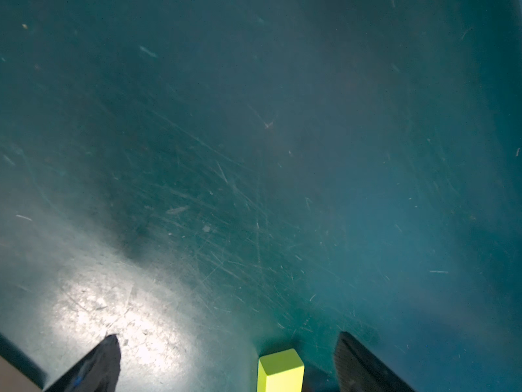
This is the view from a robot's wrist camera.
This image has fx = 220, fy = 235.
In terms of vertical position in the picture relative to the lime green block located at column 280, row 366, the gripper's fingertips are further up.
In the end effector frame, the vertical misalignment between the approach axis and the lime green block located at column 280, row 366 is 8.1 cm down.
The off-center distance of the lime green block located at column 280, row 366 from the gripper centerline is 3.6 cm to the right.
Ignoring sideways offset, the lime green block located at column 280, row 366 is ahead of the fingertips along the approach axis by 2.7 cm.
